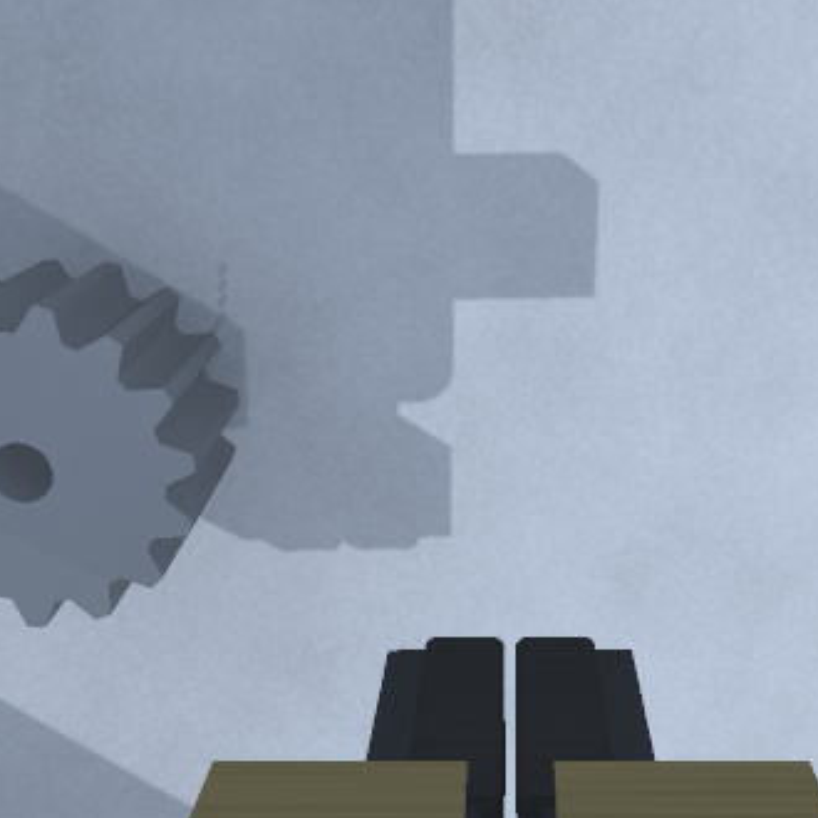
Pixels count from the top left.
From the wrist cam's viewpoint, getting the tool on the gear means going up.
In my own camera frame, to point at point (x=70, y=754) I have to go down.
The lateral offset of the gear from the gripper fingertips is 4.2 cm to the left.
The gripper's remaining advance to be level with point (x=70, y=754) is 2.5 cm.
